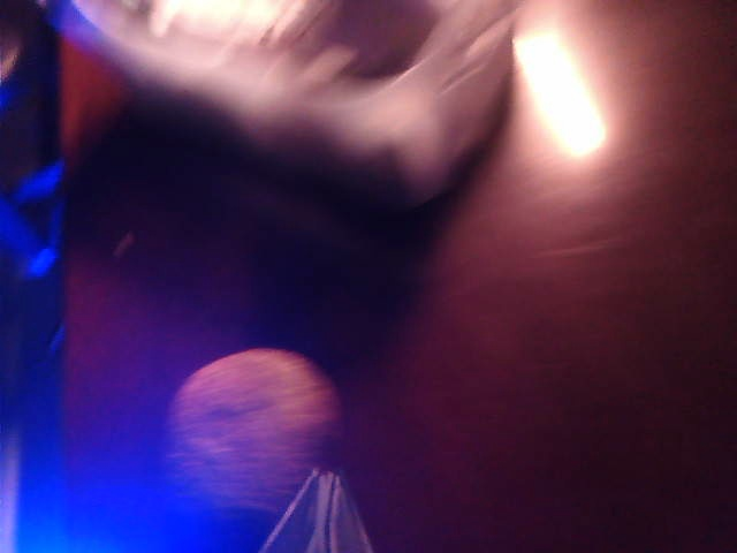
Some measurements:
- Check which of the surface at x=508, y=523 and the surface at x=683, y=240 is farther from the camera.
- The surface at x=683, y=240.
- I'd like to know the distance between the surface at x=675, y=404 and the surface at x=508, y=523. In centimeters, please.
- 7.9 cm.
- What's the distance from my viewpoint to the surface at x=517, y=485 (centimeters)?
- 20.3 cm.
- What's the straight distance from the surface at x=323, y=23 over to the surface at x=69, y=456 (centimeters)?
- 22.9 cm.
- Please estimate how far the surface at x=683, y=240 lies from the surface at x=517, y=485. In centimeters, please.
- 12.8 cm.
- At what distance from the camera does the surface at x=380, y=243 appear (centimeters)?
- 26.3 cm.
- How much more depth does the surface at x=69, y=456 have than the surface at x=675, y=404 (centimeters)?
- 4.6 cm.
